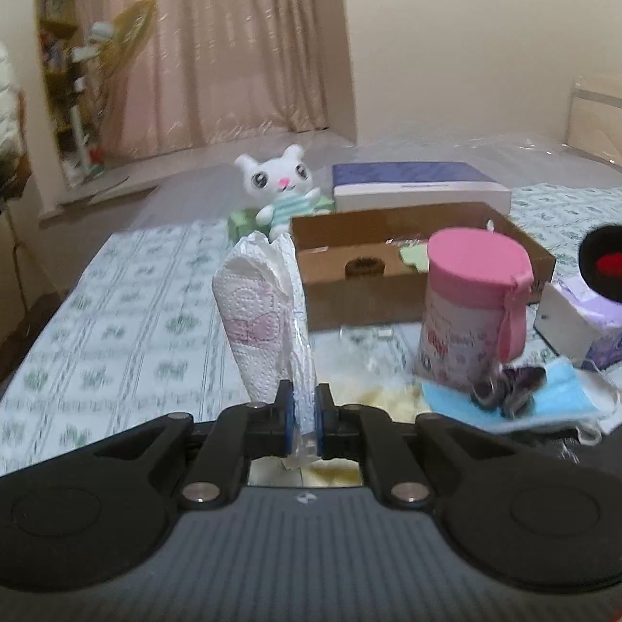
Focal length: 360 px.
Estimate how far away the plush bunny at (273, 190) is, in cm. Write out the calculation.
Physical span ~ 10.7 cm
Endpoints: (253, 198), (312, 177)
Apparent span = sqrt((312 - 253)**2 + (198 - 177)**2) = 63 px
Distance from the camera = focal length * physical span / apparent span = 360 * 10.7 / 63 = 61.1 cm
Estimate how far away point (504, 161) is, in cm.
101.6
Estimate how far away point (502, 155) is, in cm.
108.6
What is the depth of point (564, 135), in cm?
140.3
